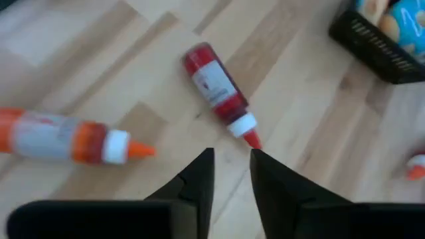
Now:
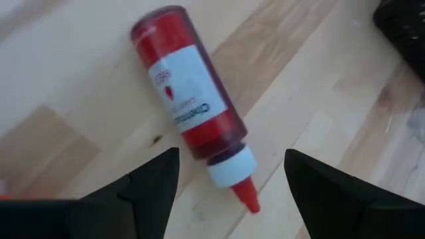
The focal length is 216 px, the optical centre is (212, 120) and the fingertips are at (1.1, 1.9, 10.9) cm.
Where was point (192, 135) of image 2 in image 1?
[218, 107]
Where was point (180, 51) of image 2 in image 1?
[209, 64]
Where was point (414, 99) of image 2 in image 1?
[369, 84]
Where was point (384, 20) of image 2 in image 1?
[339, 33]
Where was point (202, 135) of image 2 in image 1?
[223, 106]
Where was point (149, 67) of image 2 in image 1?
[192, 75]
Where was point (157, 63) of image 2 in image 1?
[196, 72]
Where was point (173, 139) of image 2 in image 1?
[206, 115]
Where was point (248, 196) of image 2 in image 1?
[253, 142]
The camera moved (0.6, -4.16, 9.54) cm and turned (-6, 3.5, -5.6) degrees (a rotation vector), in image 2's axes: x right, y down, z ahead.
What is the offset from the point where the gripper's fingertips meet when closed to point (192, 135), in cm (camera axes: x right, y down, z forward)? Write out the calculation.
Match in image 1: (218, 107)
Lens distortion: small
Corrected for the turn = (218, 107) rotated by (6, -3.5, 5.6) degrees = (207, 84)
Shift in y = 84 − 135 = -51 px
Pixels from centre = 84 − 120 = -36 px
Depth = (focal length × move down − pixels from centre × move ahead) / shift = (216 × (-4.16) − (-36) × 9.54) / (-51) = (-898.56 − (-343.44)) / (-51) = -555.12 / (-51) = 10.9 cm
Right of the camera = (x − centre x) × depth / focal length = (192 − 212) × 10.9 / 216 = -1.0 cm
Down from the camera = (y − centre y) × depth / focal length = (135 − 120) × 10.9 / 216 = 0.8 cm
Offset = (right, down, depth) − fingertips = (-1.0, 0.8, 10.9) − (1.1, 1.9, 10.9) = (-2.1, -1.1, 0.0) cm
If I closed now, would that point be between the fingertips? maybe
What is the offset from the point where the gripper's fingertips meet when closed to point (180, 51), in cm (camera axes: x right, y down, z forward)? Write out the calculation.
Match in image 1: (209, 64)
Lens distortion: small
Corrected for the turn = (209, 64) rotated by (6, -3.5, 5.6) degrees = (202, 38)
Shift in x = 202 − 180 = 22 px
Pixels from centre = 202 − 212 = -10 px
Depth = (focal length × move right − pixels from centre × move ahead) / shift = (216 × 0.6 − (-10) × 9.54) / 22 = (129.6 − (-95.4)) / 22 = 225 / 22 = 10.2 cm
Right of the camera = (x − centre x) × depth / focal length = (180 − 212) × 10.2 / 216 = -1.5 cm
Down from the camera = (y − centre y) × depth / focal length = (51 − 120) × 10.2 / 216 = -3.3 cm
Offset = (right, down, depth) − fingertips = (-1.5, -3.3, 10.2) − (1.1, 1.9, 10.9) = (-2.6, -5.2, -0.7) cm
If I closed now, would that point be between the fingertips? no
